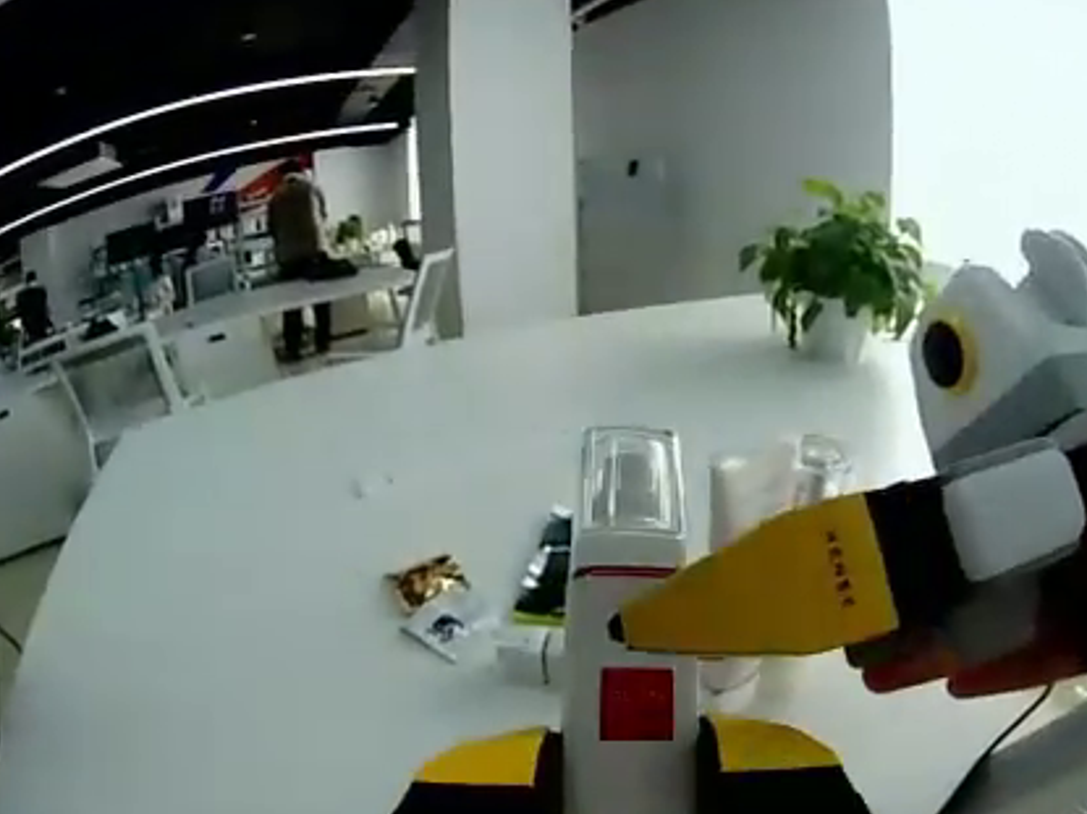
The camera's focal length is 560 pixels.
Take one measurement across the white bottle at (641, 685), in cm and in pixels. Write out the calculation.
True size ≈ 2.7 cm
Opposite edges: (561, 685), (698, 685)
Size in the image = 698 - 561 = 137 px
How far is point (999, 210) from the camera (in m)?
1.69
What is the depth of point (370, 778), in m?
0.28
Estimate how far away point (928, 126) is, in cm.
178.4
